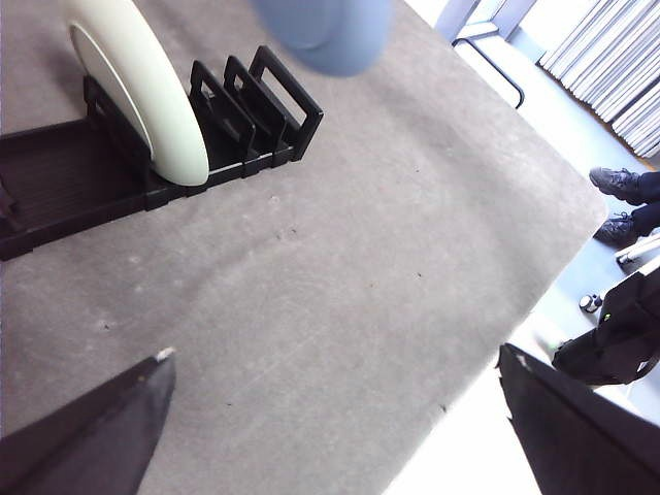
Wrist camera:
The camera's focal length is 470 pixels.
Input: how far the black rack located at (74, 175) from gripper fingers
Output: Roughly 43 cm
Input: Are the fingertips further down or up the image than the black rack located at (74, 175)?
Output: Down
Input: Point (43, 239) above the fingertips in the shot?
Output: Yes
